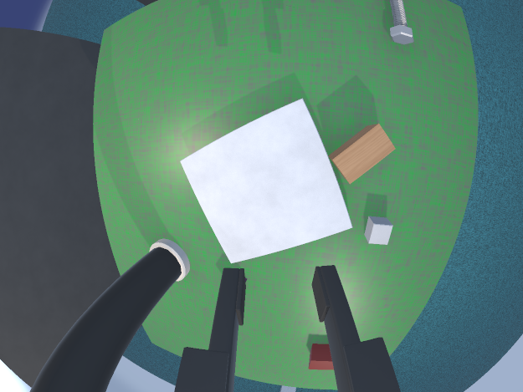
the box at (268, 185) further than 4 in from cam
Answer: Yes
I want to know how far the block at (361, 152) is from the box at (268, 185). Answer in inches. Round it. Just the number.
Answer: 5
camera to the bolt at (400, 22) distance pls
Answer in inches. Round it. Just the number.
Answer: 6
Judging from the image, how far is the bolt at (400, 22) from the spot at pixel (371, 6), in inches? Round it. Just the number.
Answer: 2
